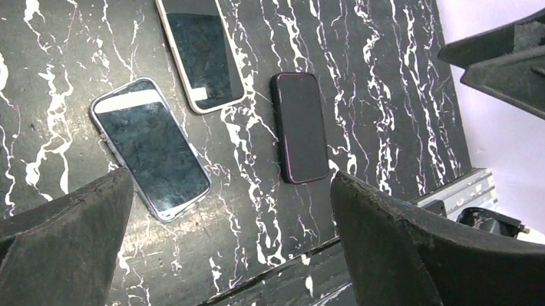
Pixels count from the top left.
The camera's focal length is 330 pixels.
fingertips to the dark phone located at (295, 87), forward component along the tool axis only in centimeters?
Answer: For the fingertips to be even with the dark phone located at (295, 87), the arm must advance 26.8cm.
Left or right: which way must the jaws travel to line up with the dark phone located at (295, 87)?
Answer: The dark phone located at (295, 87) is positioned to the gripper's right.
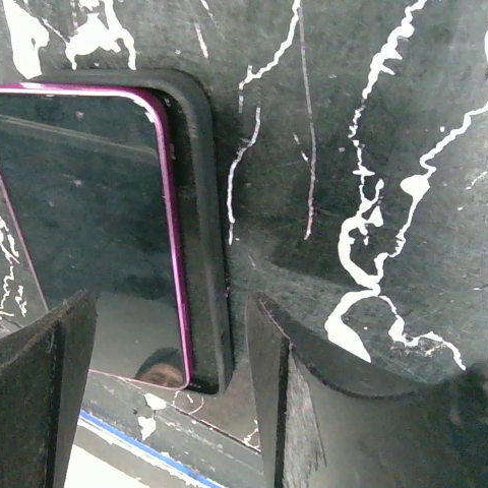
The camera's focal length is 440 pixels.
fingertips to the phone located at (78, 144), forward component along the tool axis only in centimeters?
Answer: For the fingertips to be even with the phone located at (78, 144), the arm must advance 4.2cm.
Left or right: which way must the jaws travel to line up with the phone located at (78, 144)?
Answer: The phone located at (78, 144) is positioned to the gripper's left.
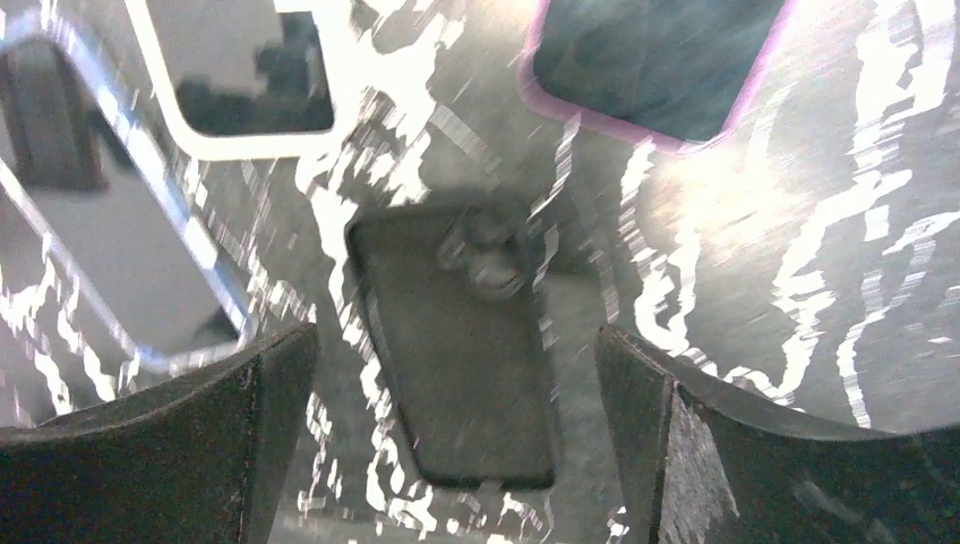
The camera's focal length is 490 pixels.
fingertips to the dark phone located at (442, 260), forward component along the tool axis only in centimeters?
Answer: For the fingertips to be even with the dark phone located at (442, 260), the arm must advance 5.5cm.
